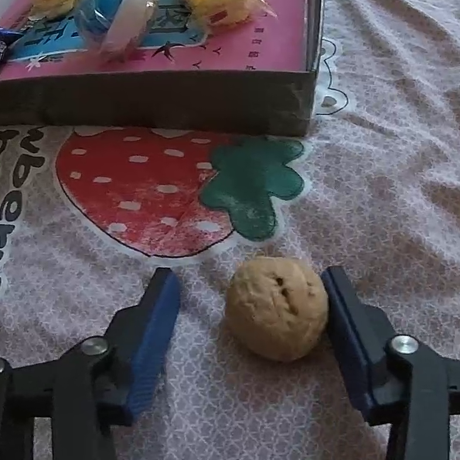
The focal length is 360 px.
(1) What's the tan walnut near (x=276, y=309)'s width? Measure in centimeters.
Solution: 2.9cm
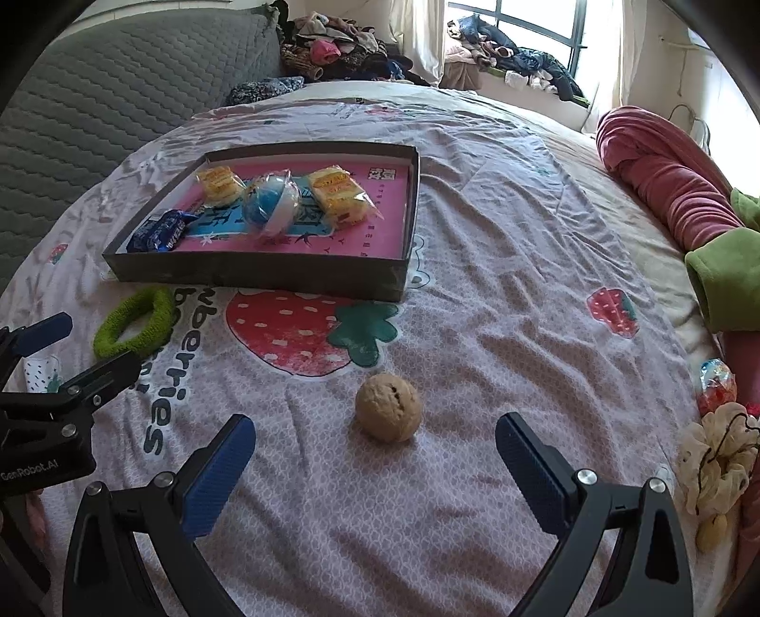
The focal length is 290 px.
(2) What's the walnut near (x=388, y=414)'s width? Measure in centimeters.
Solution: 3.3cm
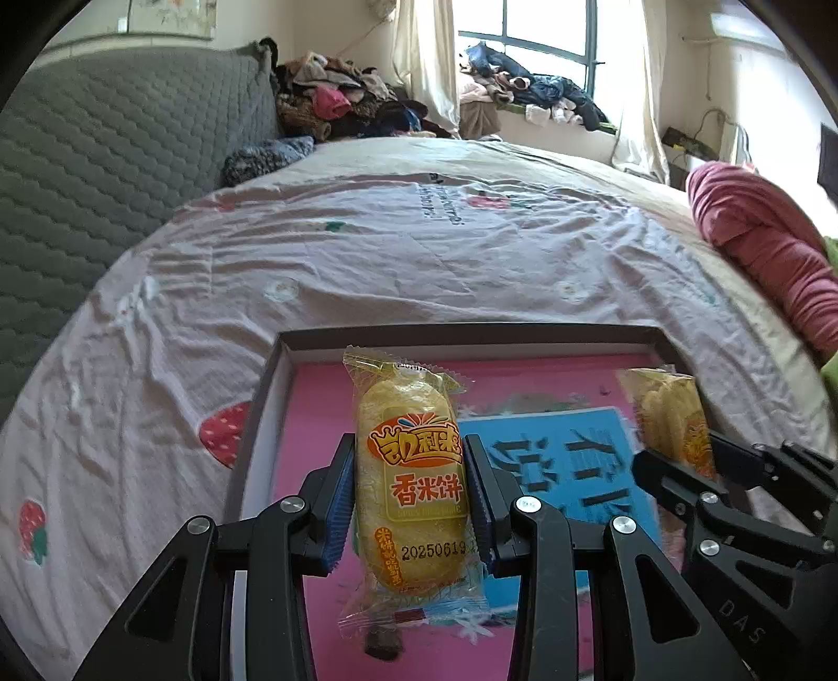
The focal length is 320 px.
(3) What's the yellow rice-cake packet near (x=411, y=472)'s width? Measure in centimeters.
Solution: 3.4cm
